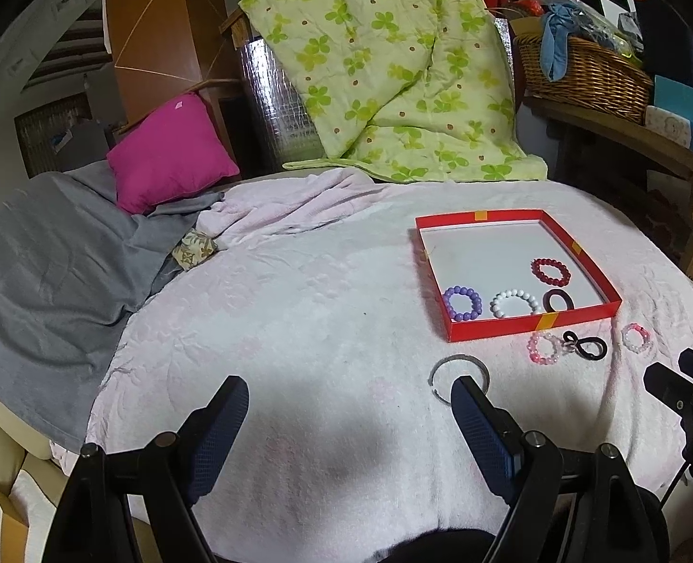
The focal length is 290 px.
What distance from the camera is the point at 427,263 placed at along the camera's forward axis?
1.407 ft

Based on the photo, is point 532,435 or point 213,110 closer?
point 532,435

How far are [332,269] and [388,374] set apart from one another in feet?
0.729

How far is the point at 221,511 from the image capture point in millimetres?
202

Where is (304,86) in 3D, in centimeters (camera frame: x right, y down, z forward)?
(-14.9, -69.5, 86.3)

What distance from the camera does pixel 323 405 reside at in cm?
28.3

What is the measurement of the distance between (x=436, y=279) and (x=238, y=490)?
335mm

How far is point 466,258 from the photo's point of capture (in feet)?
1.388

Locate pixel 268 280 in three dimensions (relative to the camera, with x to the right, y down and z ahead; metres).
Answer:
(-0.132, -0.002, 0.488)

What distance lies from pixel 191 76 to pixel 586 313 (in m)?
1.176

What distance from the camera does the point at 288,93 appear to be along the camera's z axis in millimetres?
924

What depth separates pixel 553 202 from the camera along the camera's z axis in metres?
0.564

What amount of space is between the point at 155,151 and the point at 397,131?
76.3 centimetres

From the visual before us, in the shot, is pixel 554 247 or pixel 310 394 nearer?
pixel 310 394

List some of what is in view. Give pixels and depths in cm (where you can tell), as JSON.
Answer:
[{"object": "pink blanket", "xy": [328, 307], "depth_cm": 40.3}, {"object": "purple bead bracelet", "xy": [463, 302]}, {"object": "dark hair tie", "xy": [556, 301]}, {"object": "dark red bead bracelet", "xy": [550, 270]}, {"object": "black clip", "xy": [586, 346], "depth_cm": 25.6}, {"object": "grey blanket", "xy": [52, 269]}]

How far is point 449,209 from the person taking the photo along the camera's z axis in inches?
23.05

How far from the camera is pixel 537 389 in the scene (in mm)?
239

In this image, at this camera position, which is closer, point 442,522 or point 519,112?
point 442,522
